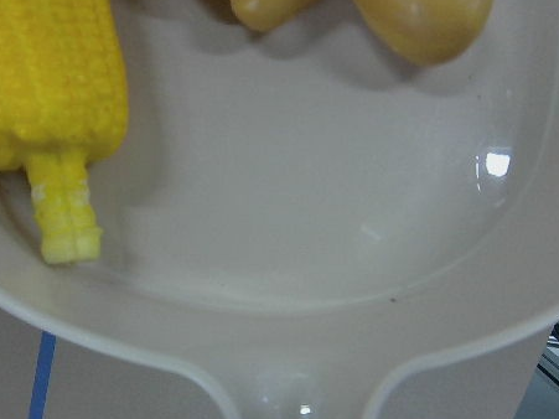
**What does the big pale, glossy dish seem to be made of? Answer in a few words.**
Shiny ceramic or plastic

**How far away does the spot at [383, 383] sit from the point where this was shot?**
5.0 inches

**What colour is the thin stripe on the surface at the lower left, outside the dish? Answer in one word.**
Blue

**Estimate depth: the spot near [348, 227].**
7.7 inches

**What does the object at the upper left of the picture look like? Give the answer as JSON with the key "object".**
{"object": "corn cob"}

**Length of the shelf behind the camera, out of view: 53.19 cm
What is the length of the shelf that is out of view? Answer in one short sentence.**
The shelf is 53.19 cm long.

